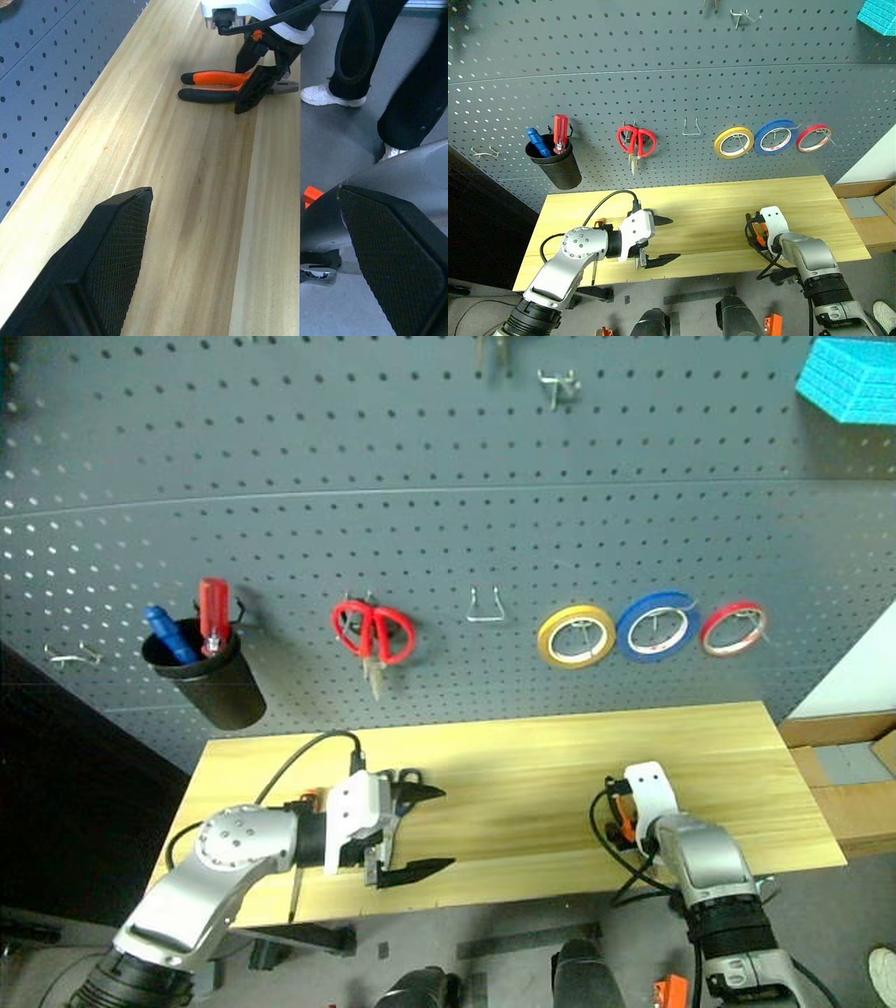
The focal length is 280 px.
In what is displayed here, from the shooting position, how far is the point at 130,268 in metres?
0.079

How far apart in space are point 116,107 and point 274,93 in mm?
216

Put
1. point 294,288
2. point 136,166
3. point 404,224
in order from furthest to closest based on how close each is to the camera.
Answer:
point 136,166, point 294,288, point 404,224

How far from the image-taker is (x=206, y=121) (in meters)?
0.370

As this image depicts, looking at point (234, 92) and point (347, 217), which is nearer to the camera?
point (347, 217)

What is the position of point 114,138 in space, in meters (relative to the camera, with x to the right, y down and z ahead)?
(-0.140, -0.039, 0.350)

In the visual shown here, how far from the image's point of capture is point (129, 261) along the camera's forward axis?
0.078 metres

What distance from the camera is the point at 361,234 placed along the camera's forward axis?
0.090 meters

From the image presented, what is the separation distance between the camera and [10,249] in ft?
0.885

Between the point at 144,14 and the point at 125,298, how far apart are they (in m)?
0.579

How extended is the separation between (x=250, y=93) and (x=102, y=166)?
0.647ft

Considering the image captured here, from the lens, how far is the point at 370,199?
8.5 centimetres

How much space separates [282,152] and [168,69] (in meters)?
0.223

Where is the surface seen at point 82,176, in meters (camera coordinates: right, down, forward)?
(-0.162, 0.009, 0.316)

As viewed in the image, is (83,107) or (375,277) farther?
(83,107)

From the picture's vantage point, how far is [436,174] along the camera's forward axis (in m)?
0.266

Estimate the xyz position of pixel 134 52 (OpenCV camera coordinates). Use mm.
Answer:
(-148, -190, 451)

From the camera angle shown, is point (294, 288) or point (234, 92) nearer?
point (294, 288)

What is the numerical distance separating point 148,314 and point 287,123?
0.890 feet

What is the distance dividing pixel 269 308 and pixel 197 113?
252mm

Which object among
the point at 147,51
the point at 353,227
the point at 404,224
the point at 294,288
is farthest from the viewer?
the point at 147,51

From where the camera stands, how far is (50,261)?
6.1 centimetres

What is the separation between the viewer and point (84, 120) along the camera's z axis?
1.194 ft
